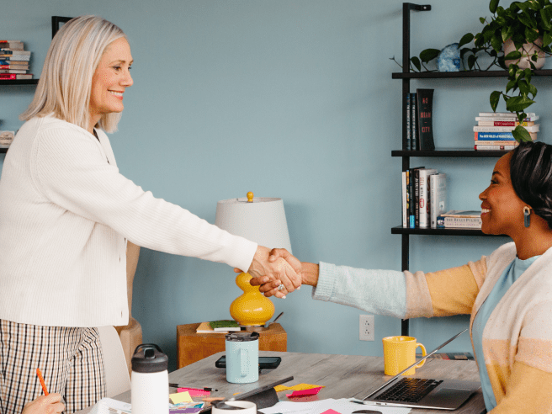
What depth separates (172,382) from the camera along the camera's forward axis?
1913 mm

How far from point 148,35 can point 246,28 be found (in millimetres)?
540

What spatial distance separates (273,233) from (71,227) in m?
1.68

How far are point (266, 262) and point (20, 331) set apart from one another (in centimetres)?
64

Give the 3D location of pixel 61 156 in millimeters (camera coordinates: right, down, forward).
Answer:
(-491, -116, 1805)

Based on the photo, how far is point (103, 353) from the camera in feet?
6.49

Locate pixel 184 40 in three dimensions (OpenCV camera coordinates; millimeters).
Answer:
(-470, -857, 4049)

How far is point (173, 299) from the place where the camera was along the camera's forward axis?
4173mm

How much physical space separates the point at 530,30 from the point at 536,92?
265 millimetres

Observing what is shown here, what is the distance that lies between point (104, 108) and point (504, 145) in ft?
6.40

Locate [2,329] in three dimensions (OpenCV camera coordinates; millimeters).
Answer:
(-632, 284, 1835)

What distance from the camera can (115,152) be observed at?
4.21 m

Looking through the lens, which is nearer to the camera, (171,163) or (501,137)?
(501,137)

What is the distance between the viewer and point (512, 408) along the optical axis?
1.50 metres

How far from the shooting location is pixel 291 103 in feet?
12.8

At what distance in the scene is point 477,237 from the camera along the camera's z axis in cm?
362

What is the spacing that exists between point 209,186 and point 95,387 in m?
2.20

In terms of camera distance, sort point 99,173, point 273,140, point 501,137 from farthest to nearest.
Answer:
1. point 273,140
2. point 501,137
3. point 99,173

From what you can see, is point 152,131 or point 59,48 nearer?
point 59,48

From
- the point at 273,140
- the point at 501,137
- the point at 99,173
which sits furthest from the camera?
the point at 273,140

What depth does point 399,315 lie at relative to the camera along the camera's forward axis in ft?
6.66

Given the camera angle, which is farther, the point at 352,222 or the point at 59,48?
the point at 352,222

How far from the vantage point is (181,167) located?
13.5 ft
